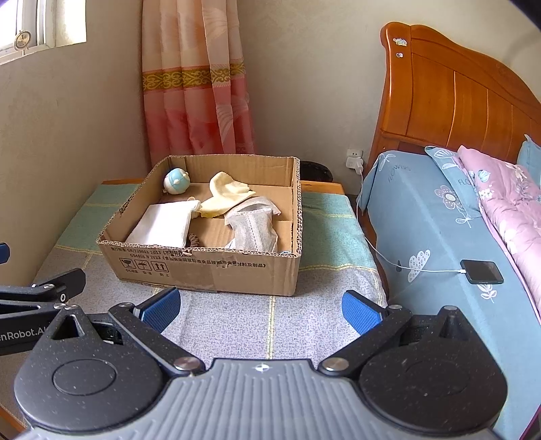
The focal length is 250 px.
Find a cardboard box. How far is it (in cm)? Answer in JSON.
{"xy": [213, 268], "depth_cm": 28.0}
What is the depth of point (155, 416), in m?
0.037
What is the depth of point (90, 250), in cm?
36.0
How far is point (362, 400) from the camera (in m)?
0.043
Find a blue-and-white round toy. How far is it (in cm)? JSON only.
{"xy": [177, 179], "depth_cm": 42.4}
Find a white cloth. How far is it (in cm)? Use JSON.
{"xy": [164, 223], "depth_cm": 36.4}
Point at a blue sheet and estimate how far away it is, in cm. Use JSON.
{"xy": [414, 213], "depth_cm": 71.3}
